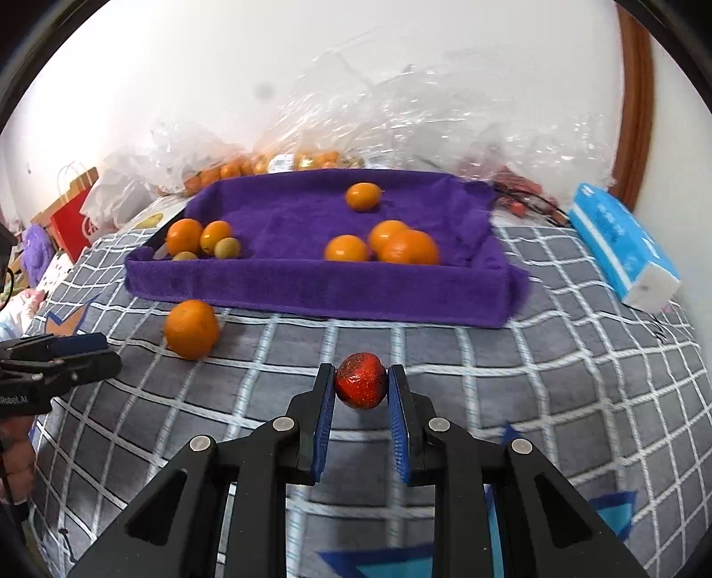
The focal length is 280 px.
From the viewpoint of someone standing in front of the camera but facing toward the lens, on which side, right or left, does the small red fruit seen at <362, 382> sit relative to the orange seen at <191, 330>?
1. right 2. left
2
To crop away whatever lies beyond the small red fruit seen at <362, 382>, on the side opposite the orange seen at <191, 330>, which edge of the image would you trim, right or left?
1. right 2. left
1
